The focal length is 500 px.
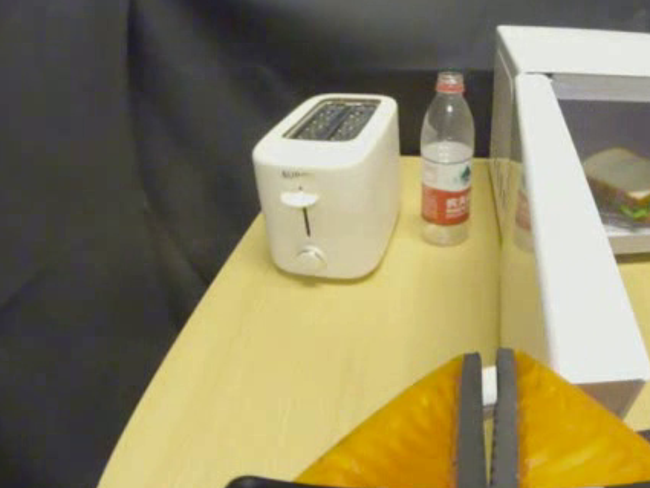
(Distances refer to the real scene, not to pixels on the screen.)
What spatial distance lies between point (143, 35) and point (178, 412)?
0.70 meters

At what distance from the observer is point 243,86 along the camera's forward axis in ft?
2.63

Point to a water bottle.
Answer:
(445, 159)

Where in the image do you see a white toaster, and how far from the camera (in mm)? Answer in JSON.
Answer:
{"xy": [328, 202], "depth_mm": 500}

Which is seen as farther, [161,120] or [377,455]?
[161,120]

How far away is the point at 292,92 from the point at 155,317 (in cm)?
54.0

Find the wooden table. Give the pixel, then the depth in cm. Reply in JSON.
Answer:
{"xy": [273, 374], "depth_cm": 45.9}

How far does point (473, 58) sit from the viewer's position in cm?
69.2

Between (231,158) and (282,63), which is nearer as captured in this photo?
(282,63)

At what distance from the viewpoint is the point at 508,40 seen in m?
0.52

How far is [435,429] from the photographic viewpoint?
4.29 inches

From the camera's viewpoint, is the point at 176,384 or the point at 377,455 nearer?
the point at 377,455

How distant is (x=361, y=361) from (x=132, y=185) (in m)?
0.57

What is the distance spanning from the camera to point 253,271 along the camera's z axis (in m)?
0.60

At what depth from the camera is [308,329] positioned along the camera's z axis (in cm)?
51.0

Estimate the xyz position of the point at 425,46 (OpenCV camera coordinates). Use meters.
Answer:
(0.148, -0.348, 0.694)

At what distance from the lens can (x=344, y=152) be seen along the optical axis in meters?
0.49

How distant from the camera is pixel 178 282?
37.82 inches

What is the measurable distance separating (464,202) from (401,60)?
0.994ft

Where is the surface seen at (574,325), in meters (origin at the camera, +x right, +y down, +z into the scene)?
(0.080, 0.034, 0.147)
